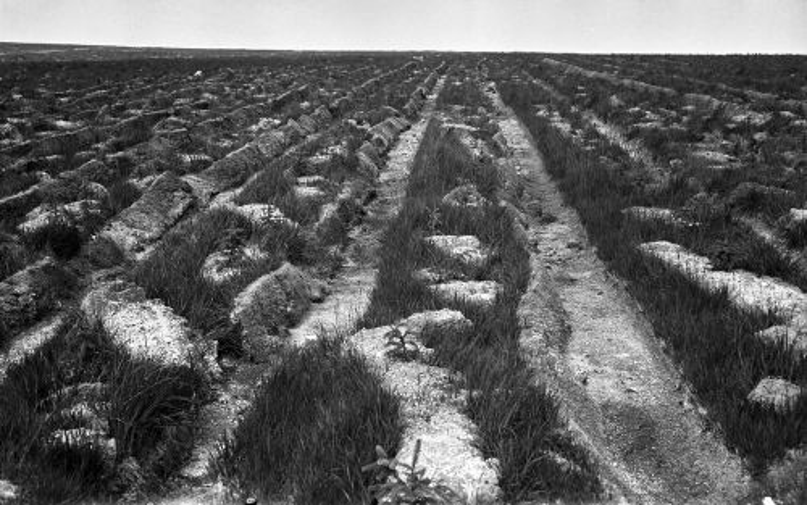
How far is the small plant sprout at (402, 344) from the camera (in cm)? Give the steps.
Edge pixels: (388, 345), (418, 345)
Real span ≈ 16.8 cm
Span in the image = 418 - 388 = 30 px
Focal length ≈ 660 px
Distance = focal length * real span / span in the image = 660 * 16.8 / 30 = 369.6 cm
